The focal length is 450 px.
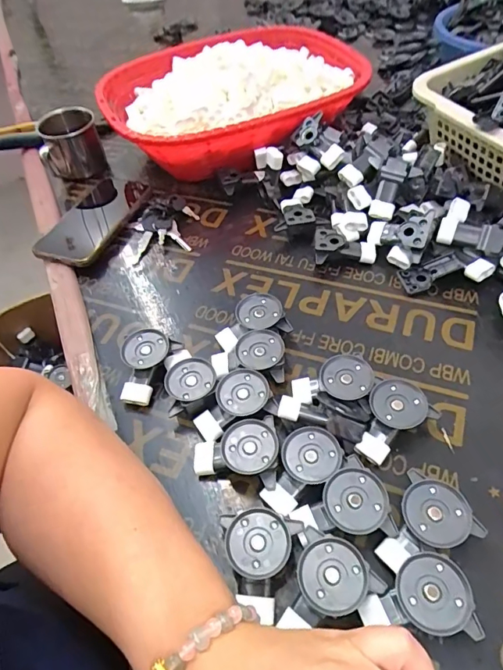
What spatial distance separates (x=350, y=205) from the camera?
1.637 ft

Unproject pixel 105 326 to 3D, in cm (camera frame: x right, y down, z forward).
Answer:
(-15.0, -0.9, 45.7)

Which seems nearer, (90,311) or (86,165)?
(90,311)

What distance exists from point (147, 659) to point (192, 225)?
0.44 m

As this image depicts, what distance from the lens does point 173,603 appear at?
0.766ft

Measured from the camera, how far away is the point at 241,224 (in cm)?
54.2

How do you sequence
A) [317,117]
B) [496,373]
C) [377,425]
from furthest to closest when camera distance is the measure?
[317,117] > [496,373] > [377,425]

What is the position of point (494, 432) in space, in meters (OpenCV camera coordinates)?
(0.196, 0.078, 0.360)

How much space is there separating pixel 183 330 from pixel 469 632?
32.6 centimetres

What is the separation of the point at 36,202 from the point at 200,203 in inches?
9.32

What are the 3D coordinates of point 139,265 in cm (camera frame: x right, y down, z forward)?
(-12.9, -8.0, 51.3)

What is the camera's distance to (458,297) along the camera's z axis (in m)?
0.45

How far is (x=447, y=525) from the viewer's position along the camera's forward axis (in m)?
0.30

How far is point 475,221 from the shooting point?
466 mm

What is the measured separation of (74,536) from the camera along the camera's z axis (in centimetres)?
26.6

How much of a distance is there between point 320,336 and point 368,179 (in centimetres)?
20.4

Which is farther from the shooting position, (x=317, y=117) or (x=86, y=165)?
(x=86, y=165)

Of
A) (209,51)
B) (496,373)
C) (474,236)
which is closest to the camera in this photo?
(496,373)

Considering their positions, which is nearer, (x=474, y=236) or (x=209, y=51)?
(x=474, y=236)

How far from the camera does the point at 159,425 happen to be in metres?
0.38

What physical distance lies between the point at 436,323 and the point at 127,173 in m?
0.49

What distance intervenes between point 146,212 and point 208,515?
362 millimetres

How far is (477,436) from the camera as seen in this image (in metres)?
0.36
